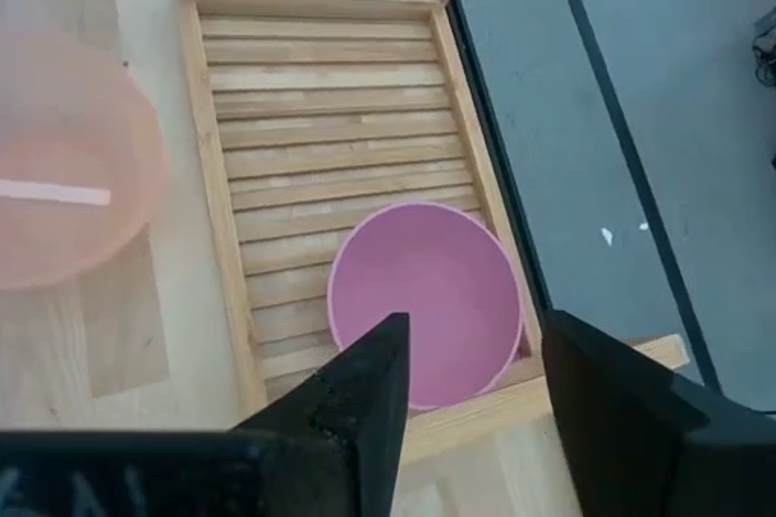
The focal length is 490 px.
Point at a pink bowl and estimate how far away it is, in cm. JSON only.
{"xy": [425, 298], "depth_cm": 41.1}
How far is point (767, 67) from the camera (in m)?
2.177
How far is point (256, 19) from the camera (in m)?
0.439
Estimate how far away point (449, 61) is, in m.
0.481
